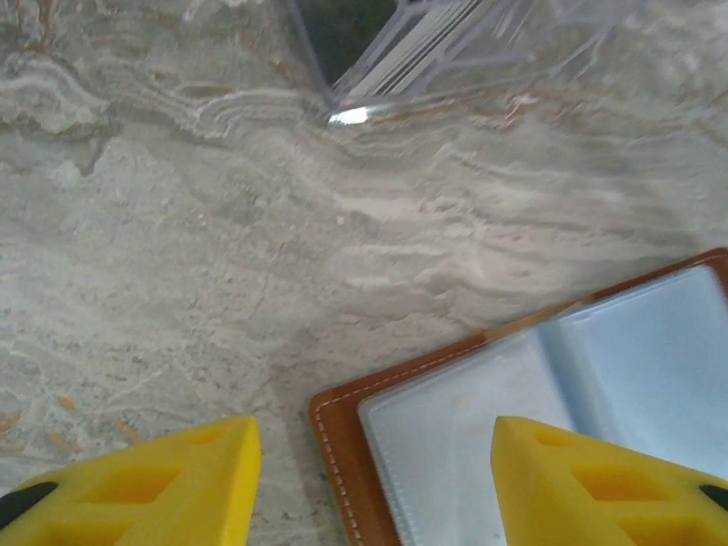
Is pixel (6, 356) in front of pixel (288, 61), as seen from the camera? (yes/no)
yes
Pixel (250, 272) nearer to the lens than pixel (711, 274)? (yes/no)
yes
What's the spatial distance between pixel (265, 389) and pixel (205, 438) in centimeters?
4.6 cm
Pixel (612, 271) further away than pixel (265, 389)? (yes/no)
yes
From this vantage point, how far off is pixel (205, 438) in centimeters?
8.0 cm
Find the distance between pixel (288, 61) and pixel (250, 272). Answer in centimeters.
7.1 cm
